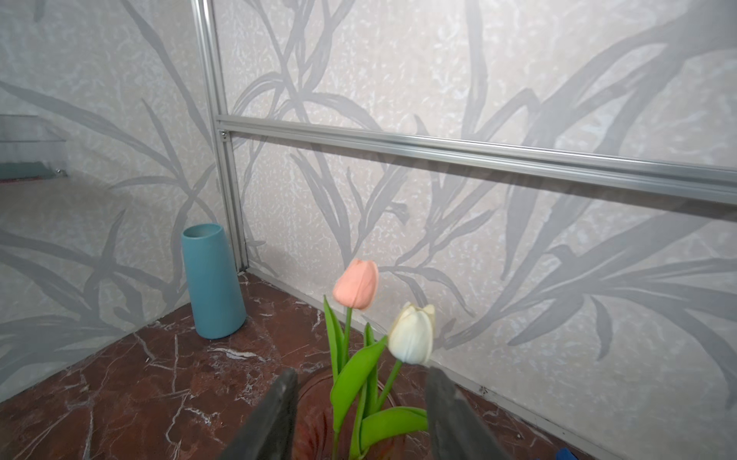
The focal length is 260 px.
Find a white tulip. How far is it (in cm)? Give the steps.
Position in the image: (413, 329)
Endpoints: (390, 331), (434, 335)
Size in pixels = sqrt((434 - 390)^2 + (335 - 331)^2) = 44 px
Physical size ≈ 3.3 cm
Distance from the camera = focal length * physical size / size in pixels = 260 * 3.3 / 44 = 19.5 cm
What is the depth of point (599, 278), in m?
0.357
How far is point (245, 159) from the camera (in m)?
0.681
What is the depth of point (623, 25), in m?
0.279
